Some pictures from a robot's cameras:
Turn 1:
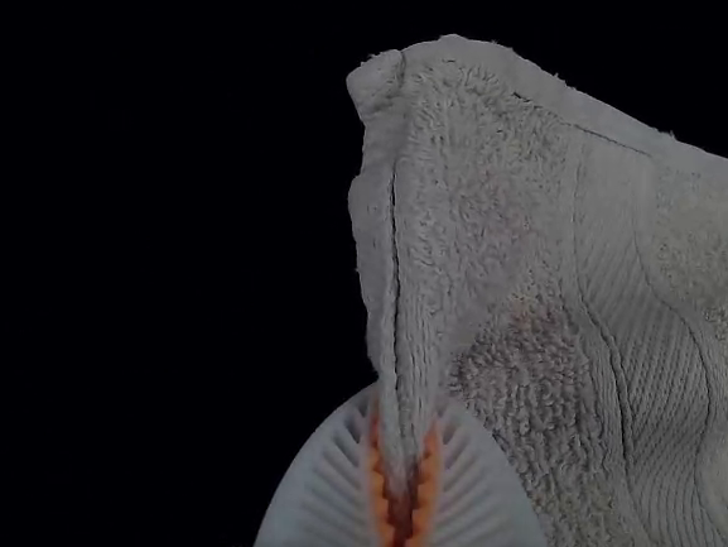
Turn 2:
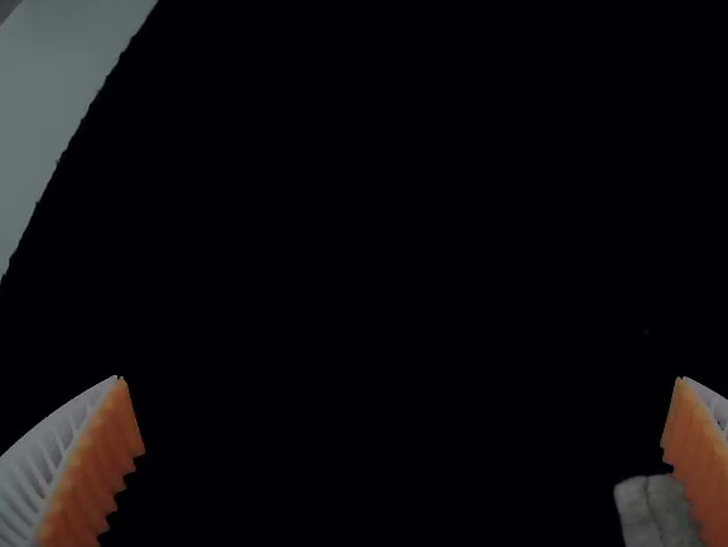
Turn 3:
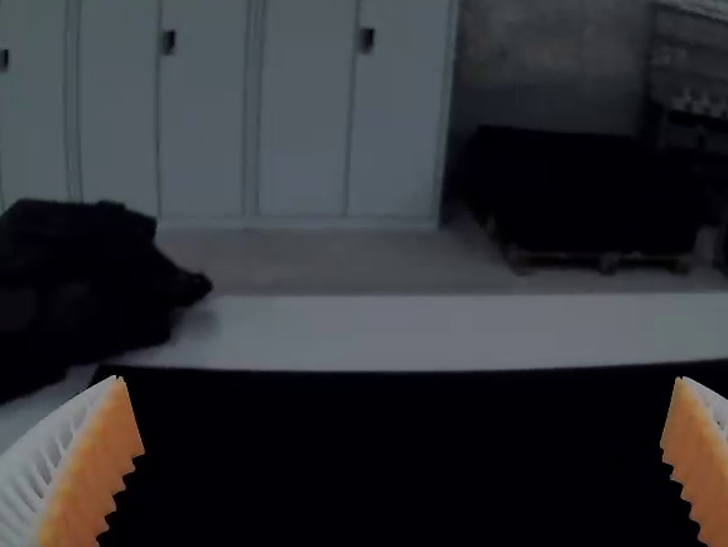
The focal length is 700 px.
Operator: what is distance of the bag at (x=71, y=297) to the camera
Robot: Roughly 81.3 centimeters from the viewpoint.
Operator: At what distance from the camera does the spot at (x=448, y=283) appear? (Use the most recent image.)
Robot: Looks like 317.3 centimeters.
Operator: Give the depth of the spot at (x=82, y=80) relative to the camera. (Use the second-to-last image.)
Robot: Around 47.6 centimeters.
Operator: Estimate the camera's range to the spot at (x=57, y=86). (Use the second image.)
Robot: Close to 47.6 centimeters.
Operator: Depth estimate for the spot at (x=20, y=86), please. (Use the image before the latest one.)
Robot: Looks like 48.5 centimeters.
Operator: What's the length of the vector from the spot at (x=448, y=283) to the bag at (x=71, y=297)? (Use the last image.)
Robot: Around 248.0 centimeters.
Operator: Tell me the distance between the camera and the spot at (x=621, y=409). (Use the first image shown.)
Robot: 15.3 centimeters or so.
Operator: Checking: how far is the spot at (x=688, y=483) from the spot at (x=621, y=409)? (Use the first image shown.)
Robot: That's roughly 2.7 centimeters.
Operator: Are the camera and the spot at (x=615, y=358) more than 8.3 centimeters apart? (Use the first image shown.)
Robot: yep
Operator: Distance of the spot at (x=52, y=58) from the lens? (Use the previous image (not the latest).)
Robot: Close to 50.8 centimeters.
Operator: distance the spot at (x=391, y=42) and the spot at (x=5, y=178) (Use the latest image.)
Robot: About 229.0 centimeters apart.
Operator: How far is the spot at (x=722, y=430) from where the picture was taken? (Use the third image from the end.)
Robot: 15.2 centimeters.
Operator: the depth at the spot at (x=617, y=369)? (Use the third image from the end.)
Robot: Estimated at 15.6 centimeters.
